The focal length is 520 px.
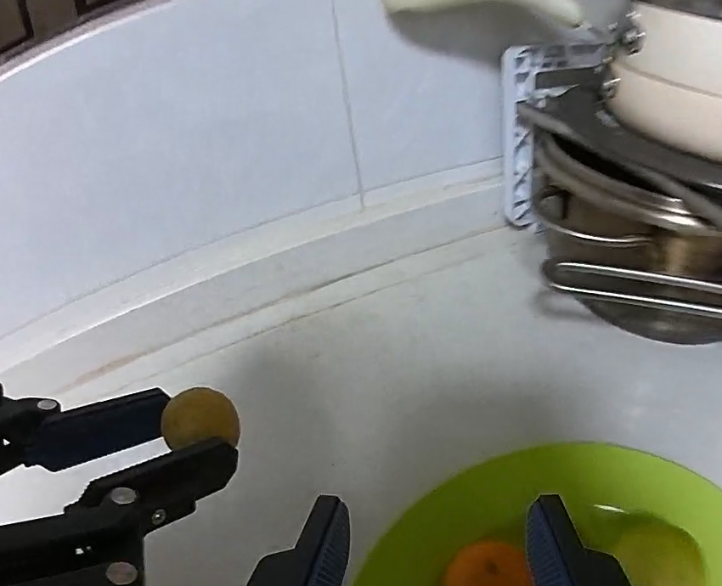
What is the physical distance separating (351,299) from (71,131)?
24.8cm

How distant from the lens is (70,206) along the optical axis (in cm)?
33.3

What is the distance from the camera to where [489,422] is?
0.296 metres

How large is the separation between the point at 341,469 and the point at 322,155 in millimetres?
227

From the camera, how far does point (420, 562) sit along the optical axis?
8.62 inches

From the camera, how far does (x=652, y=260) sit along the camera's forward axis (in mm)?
280

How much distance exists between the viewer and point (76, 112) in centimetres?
30.2

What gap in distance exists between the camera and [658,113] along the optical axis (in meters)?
0.261

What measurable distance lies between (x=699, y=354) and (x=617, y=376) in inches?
2.72

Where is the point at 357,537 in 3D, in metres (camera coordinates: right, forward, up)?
(-0.005, 0.251, -0.126)

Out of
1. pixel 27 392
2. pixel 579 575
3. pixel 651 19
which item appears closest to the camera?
pixel 579 575

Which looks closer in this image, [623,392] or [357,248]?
[623,392]

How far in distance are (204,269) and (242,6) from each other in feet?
0.643

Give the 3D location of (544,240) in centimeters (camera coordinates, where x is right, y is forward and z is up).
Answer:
(15.8, 43.8, 4.8)

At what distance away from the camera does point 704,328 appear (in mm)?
302

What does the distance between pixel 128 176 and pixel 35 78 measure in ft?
0.337

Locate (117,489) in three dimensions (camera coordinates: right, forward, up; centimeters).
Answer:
(-6.4, 11.8, -4.7)

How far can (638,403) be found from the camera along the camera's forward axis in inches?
11.25

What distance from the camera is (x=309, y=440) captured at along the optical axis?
0.307 m

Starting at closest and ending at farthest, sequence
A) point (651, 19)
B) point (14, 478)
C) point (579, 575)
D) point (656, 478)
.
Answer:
point (579, 575) < point (656, 478) < point (651, 19) < point (14, 478)

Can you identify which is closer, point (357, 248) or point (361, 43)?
point (361, 43)

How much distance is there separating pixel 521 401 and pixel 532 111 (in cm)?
20.9

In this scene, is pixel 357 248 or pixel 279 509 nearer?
pixel 279 509
